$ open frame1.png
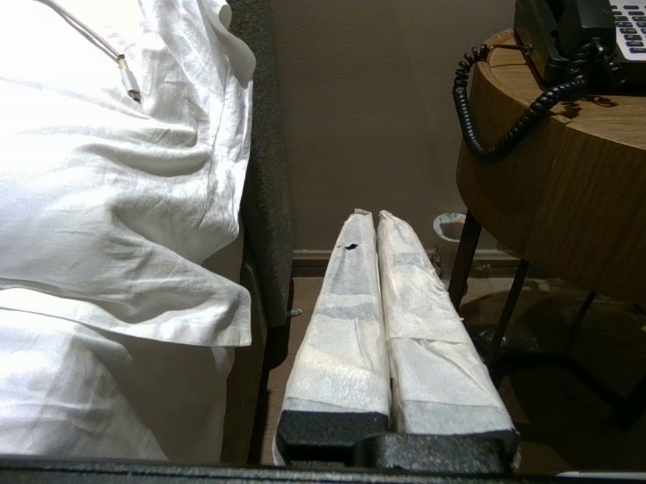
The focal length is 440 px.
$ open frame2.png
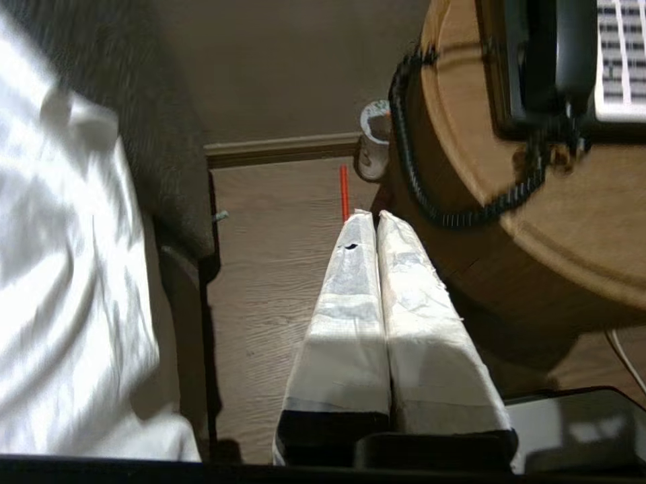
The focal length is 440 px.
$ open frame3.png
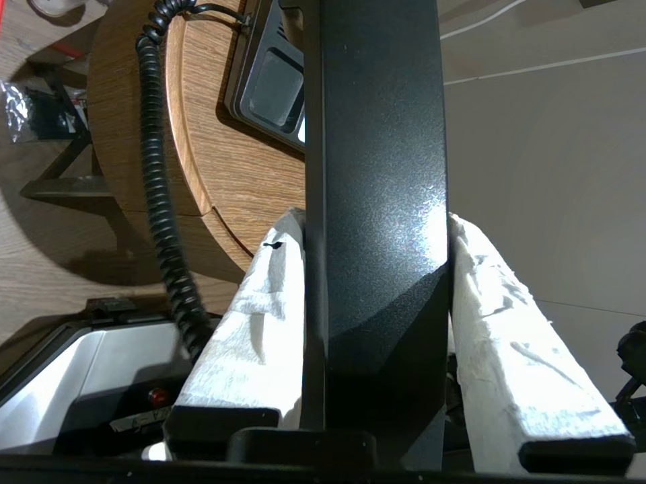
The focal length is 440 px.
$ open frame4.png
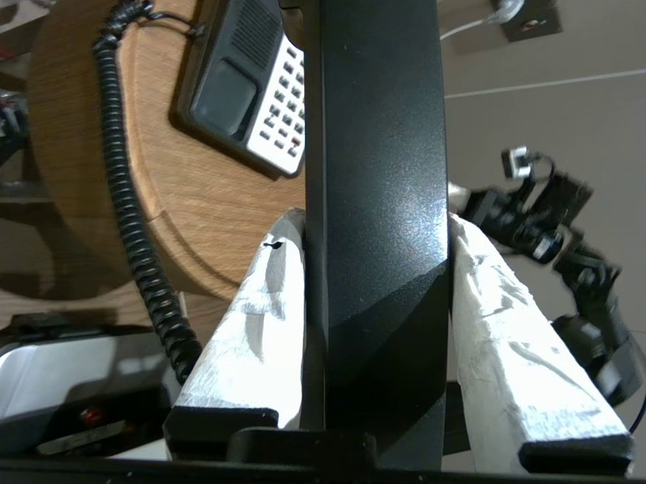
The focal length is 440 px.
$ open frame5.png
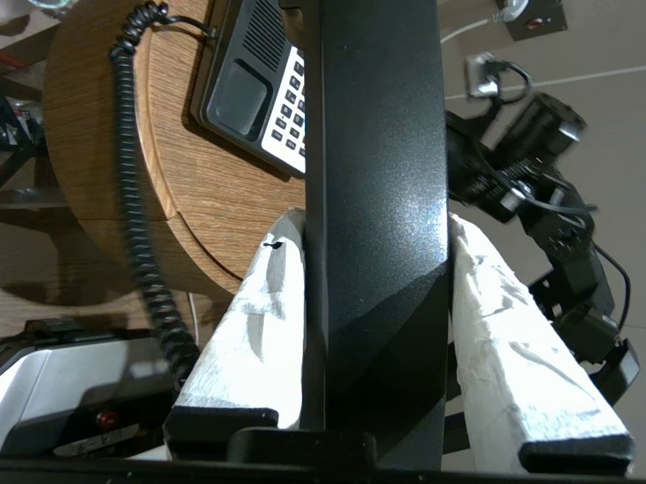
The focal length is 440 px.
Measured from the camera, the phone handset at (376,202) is 0.102 m away.
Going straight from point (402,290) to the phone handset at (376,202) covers 0.022 m.
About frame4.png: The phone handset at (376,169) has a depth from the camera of 0.097 m.
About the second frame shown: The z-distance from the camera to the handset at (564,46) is 0.293 m.
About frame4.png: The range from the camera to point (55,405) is 0.621 m.
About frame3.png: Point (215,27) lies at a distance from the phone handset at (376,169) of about 0.327 m.
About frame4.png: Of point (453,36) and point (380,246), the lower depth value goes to point (380,246).
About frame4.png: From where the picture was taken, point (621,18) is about 0.696 m away.
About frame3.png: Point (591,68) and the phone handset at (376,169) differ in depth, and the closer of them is the phone handset at (376,169).
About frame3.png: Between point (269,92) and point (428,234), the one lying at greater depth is point (269,92).
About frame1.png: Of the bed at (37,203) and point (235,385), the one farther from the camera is point (235,385).
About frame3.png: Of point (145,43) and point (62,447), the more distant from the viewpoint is point (62,447).
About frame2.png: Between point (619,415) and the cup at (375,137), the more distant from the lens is the cup at (375,137).
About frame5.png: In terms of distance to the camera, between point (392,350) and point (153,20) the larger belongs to point (153,20).
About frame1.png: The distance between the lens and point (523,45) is 0.485 m.
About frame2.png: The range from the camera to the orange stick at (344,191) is 0.981 m.
